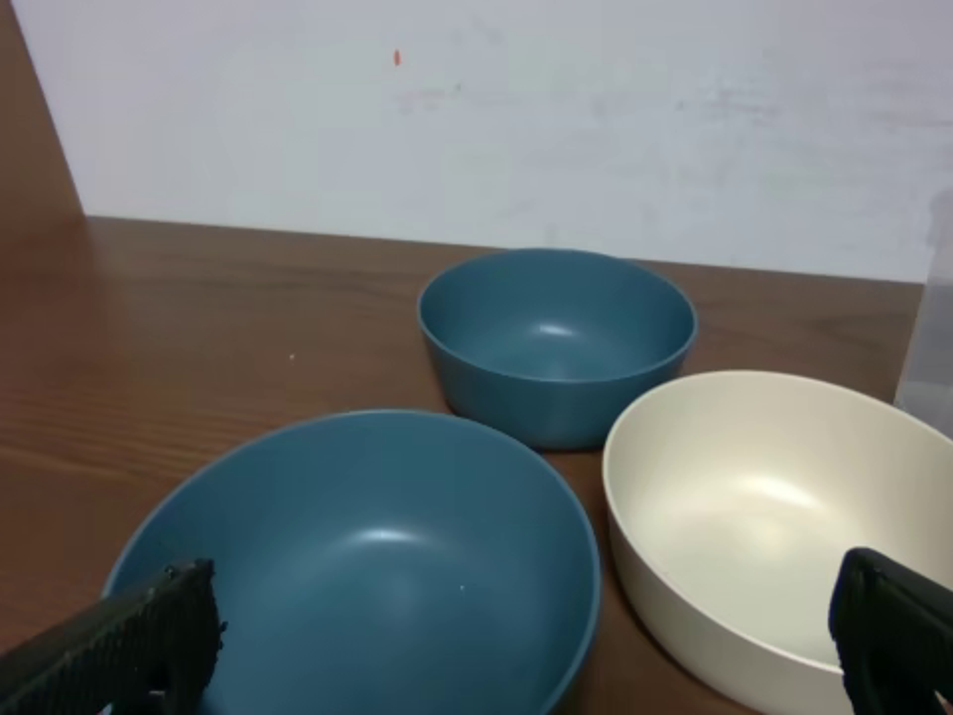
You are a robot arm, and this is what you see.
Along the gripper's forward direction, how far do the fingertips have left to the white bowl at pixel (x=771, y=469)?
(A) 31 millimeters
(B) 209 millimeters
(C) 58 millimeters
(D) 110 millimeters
(B) 209 millimeters

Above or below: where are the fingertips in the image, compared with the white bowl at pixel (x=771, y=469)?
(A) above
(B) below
(B) below

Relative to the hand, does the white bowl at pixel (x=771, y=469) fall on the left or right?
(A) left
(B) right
(B) right

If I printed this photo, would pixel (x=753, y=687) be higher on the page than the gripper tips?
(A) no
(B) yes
(A) no

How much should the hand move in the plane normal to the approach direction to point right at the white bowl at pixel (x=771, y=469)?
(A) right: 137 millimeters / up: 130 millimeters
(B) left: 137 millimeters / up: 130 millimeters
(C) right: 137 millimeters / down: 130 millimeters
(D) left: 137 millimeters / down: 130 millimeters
(C) right: 137 millimeters / down: 130 millimeters

